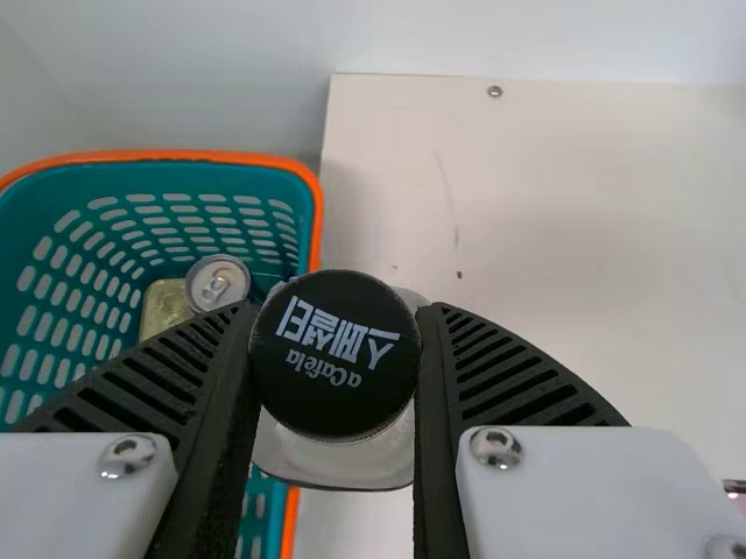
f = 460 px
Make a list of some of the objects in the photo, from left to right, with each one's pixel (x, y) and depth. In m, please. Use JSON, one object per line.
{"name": "teal plastic basket", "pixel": [85, 235], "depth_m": 0.432}
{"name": "silver can", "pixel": [217, 281], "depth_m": 0.375}

